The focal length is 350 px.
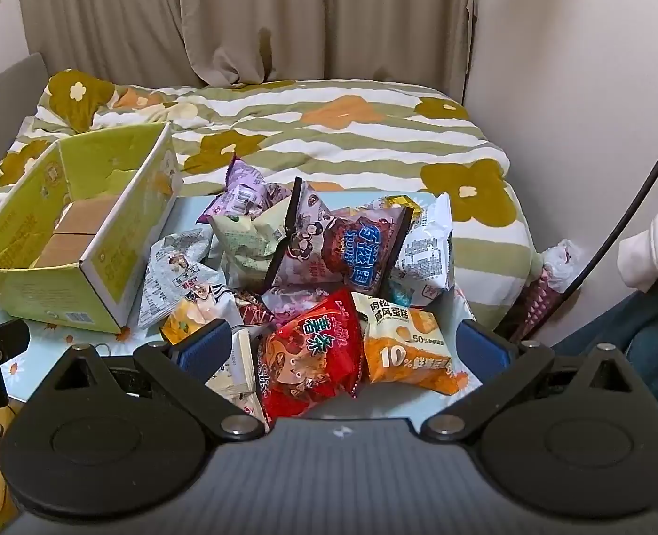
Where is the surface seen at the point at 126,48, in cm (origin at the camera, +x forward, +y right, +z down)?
(121.7, -98.4, -101.4)

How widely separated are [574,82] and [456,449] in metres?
1.04

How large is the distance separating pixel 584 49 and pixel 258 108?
1.08m

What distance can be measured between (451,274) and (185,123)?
1111 millimetres

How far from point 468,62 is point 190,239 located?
147.6cm

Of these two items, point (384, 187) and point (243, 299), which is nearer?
point (243, 299)

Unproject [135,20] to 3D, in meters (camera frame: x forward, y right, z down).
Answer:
(1.109, -0.896, -1.089)

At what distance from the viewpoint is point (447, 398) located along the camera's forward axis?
0.32 metres

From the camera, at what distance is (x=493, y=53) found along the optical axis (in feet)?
3.51

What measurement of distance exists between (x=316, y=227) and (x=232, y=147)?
2.554 ft

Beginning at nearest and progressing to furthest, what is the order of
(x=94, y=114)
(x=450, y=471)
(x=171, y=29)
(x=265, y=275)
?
(x=450, y=471) → (x=265, y=275) → (x=94, y=114) → (x=171, y=29)

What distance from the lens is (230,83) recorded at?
1.31 meters

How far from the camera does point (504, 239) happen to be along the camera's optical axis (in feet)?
2.40

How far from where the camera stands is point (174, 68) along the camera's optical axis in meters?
1.34

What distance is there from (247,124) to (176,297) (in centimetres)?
86.7

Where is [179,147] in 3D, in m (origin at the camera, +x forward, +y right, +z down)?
(1.008, -0.484, -0.379)

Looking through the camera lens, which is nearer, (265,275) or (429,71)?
(265,275)

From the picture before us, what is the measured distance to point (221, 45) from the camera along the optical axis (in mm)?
1244

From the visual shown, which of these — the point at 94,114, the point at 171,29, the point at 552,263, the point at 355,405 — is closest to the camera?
the point at 355,405

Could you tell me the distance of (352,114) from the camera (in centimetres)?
109.6

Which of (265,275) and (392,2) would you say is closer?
(265,275)

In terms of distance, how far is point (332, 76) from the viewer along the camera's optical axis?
145.8 cm

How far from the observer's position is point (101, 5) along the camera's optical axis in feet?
3.28
